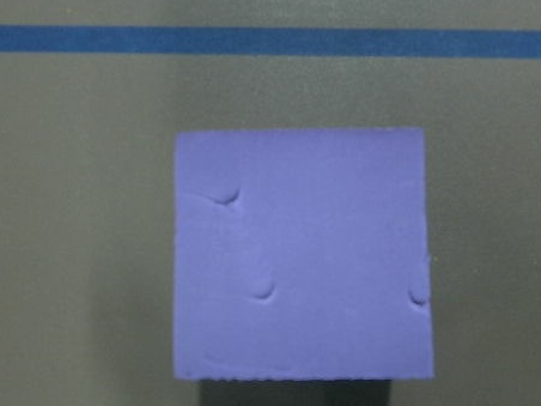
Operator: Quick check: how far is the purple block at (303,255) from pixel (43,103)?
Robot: The distance of the purple block at (303,255) from pixel (43,103) is about 124 mm.
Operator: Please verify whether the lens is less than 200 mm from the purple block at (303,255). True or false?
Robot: true
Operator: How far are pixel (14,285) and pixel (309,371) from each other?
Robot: From pixel (14,285) to pixel (309,371) it is 120 mm.
